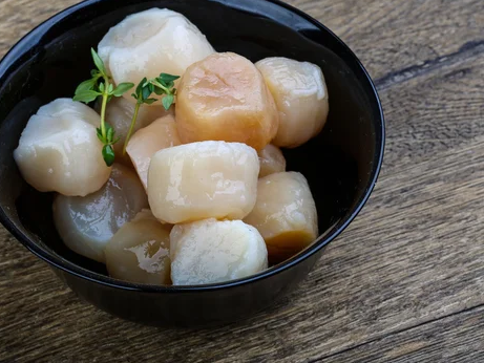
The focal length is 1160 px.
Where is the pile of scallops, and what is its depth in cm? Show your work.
Pixel: (181, 159)
Opposite edges: (29, 182), (319, 131)
Apparent size = √((319 - 29)² + (182 - 131)²) = 294 px
Real size ≈ 9.3 cm
Depth = focal length × real size / apparent size = 1160 × 9.3 / 294 = 36.7 cm
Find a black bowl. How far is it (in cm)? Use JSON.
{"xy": [227, 30], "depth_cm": 41.2}
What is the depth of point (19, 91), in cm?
39.1
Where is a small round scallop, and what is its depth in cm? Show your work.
Pixel: (151, 46)
Opposite edges: (100, 57), (204, 36)
Apparent size = √((204 - 100)² + (57 - 36)²) = 106 px
Real size ≈ 3.5 cm
Depth = focal length × real size / apparent size = 1160 × 3.5 / 106 = 38.3 cm
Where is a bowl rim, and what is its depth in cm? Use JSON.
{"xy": [153, 287], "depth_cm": 33.4}
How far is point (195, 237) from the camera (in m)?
0.35
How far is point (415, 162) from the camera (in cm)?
43.2
